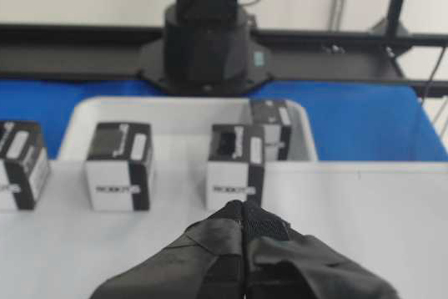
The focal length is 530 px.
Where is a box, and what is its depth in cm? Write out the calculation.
Pixel: (21, 154)
Edges: (22, 122), (22, 210)
Apparent size = 210 - 122 = 88 px
Actual size: about 7.4 cm
Depth = focal length * actual size / apparent size = 530 * 7.4 / 88 = 44.6 cm
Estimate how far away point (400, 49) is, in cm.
91.9
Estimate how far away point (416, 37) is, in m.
0.919
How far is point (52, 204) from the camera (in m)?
0.455
